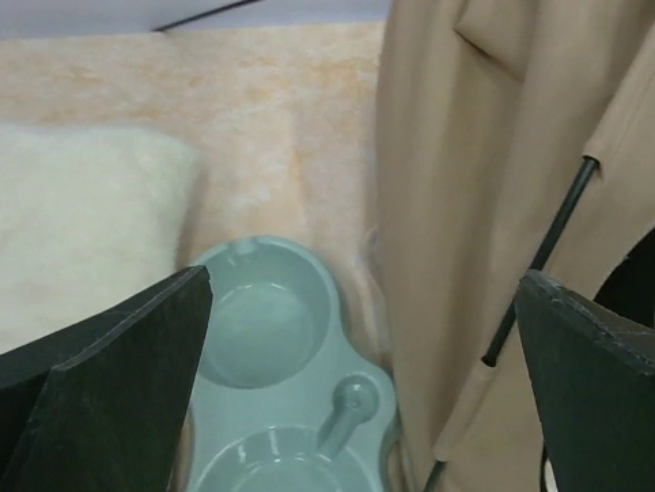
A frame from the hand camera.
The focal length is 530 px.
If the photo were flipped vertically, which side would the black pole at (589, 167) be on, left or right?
right

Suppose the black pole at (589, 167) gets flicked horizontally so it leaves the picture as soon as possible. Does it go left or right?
right

